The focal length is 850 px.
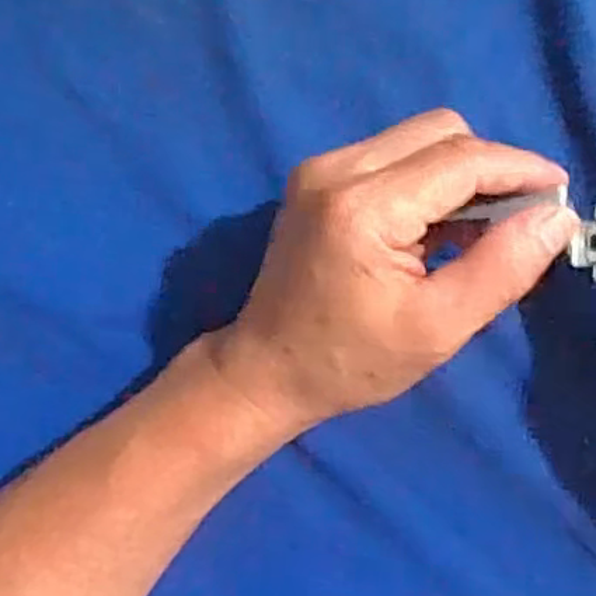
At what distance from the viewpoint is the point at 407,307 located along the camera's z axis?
0.911ft

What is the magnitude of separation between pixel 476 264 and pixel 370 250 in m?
0.037

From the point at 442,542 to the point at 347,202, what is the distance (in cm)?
16.5

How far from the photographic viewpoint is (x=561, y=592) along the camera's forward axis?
1.137ft

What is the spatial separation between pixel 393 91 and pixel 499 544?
0.634 ft

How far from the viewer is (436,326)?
11.03 inches

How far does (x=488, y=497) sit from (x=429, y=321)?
107 millimetres

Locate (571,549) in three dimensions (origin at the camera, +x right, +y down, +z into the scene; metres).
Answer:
(0.109, 0.100, 0.345)

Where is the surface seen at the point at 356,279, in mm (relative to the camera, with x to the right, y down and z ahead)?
(19, -6, 274)

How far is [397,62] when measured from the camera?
1.171ft

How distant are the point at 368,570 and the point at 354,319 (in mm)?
132

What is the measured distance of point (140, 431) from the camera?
0.996 feet

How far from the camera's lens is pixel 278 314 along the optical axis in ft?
0.978

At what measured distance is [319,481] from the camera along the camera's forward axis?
1.147ft

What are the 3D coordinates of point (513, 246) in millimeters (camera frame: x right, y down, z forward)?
(70, -17, 276)

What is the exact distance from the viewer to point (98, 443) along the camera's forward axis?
31.2 centimetres

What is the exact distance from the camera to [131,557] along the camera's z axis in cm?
30.7

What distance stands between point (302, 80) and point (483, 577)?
0.220m
